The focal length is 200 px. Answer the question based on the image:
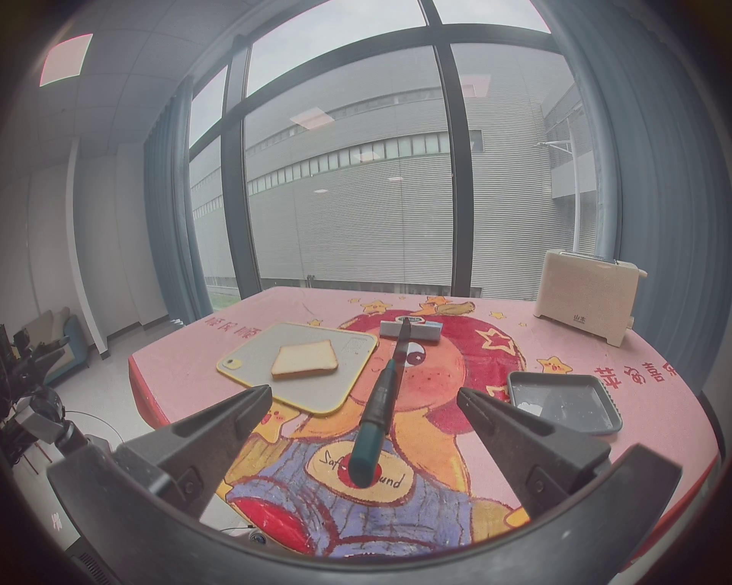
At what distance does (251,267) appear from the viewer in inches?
53.91

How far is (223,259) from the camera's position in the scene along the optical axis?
1.54 meters

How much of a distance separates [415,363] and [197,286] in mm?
2068

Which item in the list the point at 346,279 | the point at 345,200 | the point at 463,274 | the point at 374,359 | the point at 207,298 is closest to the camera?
the point at 374,359

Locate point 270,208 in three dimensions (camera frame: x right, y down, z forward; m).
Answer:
(-0.633, -0.563, 1.206)

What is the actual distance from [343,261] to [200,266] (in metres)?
1.49

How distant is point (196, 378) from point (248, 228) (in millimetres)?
1329

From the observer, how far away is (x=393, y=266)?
1.02m

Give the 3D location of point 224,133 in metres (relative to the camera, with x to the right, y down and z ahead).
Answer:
(-0.985, -1.118, 0.976)

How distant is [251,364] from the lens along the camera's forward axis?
0.992ft

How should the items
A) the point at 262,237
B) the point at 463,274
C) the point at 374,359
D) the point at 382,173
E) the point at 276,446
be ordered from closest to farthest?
the point at 276,446
the point at 374,359
the point at 463,274
the point at 382,173
the point at 262,237

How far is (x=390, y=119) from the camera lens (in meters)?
0.77

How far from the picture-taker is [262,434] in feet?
0.60

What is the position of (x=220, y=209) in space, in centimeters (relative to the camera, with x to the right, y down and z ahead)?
(-120.2, -68.7, 135.4)

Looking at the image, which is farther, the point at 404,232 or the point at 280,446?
the point at 404,232

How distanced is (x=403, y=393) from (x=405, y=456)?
0.09 meters

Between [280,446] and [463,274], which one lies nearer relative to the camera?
[280,446]

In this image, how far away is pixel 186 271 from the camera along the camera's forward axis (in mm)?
1455

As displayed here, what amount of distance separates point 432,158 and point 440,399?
94.5 cm

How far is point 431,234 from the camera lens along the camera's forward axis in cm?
89.1

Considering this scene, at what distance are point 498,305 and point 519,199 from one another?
56.1cm

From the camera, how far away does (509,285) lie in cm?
78.5

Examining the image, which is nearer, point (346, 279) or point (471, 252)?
point (471, 252)
